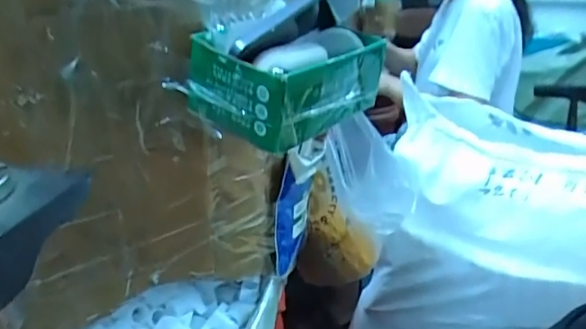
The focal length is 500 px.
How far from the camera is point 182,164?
0.416 meters

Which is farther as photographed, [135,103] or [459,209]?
[459,209]

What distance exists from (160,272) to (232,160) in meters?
0.117

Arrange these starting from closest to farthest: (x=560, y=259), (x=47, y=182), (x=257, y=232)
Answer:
(x=47, y=182) < (x=257, y=232) < (x=560, y=259)

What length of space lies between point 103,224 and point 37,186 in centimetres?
16.3

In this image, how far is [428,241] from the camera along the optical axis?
2.712 feet

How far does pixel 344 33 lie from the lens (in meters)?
0.435

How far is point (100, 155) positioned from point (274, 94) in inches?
5.61

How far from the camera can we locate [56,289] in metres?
0.393

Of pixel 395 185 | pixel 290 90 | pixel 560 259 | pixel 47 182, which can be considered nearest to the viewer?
pixel 47 182

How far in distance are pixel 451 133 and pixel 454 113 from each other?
44mm

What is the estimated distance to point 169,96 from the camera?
15.30 inches

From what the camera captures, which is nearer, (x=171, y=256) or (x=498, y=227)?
(x=171, y=256)

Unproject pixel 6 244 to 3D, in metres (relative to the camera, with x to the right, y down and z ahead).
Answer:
(-0.111, 0.031, 0.192)

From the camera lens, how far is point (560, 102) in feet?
4.431

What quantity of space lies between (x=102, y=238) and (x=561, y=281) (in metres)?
0.685

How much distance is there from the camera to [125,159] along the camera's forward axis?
38.2 centimetres

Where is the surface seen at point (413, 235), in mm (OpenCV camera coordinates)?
(205, 120, 845)

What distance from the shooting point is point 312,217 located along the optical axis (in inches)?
26.37

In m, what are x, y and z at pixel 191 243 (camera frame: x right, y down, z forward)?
(-0.091, 0.071, 0.446)

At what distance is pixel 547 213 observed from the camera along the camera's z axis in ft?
2.495

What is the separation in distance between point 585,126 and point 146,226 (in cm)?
129.9

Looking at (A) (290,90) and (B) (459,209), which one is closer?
(A) (290,90)
